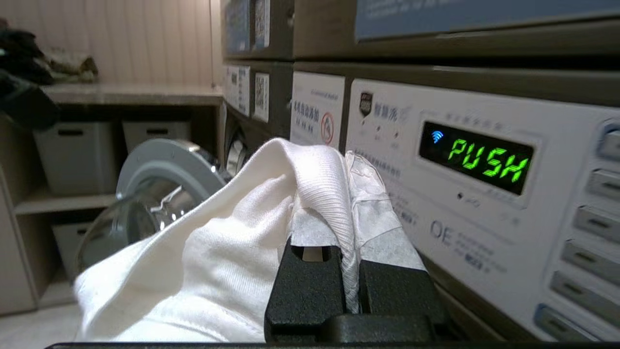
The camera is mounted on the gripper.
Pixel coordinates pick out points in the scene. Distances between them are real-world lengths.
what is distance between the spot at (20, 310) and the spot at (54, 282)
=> From the spot at (20, 310) to the spot at (54, 282) it is 0.14 metres.
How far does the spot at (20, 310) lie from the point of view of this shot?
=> The spot at (20, 310) lies at roughly 1.24 metres from the camera.
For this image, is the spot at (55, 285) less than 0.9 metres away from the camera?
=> no
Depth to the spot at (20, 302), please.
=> The estimated depth of the spot at (20, 302) from the camera is 1.23 metres.
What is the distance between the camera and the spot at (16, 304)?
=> From the viewpoint of this photo, the spot at (16, 304) is 1.23 metres away.
